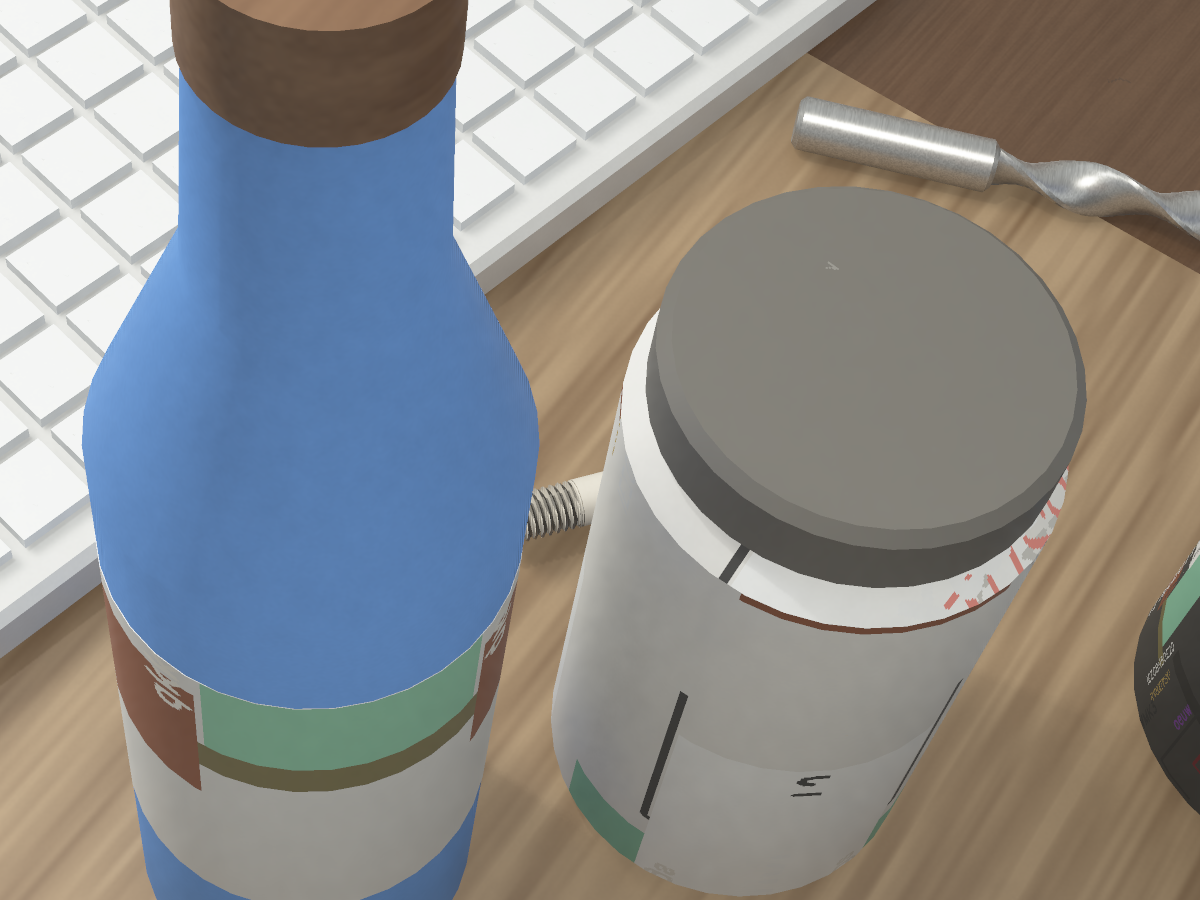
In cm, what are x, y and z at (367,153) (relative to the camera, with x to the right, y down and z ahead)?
(-2.4, -3.0, 22.5)

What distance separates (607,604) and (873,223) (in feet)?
0.246

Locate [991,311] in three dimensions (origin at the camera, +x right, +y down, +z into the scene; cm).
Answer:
(5.7, -2.0, 32.4)

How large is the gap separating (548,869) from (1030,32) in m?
0.248

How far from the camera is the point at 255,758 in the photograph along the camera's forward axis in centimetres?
31.2

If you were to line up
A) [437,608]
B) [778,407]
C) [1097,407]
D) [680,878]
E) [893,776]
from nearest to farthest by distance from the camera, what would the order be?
[437,608] → [778,407] → [893,776] → [680,878] → [1097,407]

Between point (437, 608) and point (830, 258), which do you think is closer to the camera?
point (437, 608)

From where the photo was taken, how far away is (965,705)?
439mm

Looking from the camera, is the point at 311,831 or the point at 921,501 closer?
the point at 921,501

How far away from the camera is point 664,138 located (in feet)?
1.620

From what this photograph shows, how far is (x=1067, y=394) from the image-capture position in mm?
317

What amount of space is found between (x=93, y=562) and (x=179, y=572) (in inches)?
5.97

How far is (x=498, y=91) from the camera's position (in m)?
0.487

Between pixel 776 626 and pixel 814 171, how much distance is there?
20.9cm

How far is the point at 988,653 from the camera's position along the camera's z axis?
0.446 m

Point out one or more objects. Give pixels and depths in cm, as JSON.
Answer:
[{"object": "jar", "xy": [807, 530], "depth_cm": 30.3}]

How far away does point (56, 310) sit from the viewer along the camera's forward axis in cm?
44.5

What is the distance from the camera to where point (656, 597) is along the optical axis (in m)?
0.336
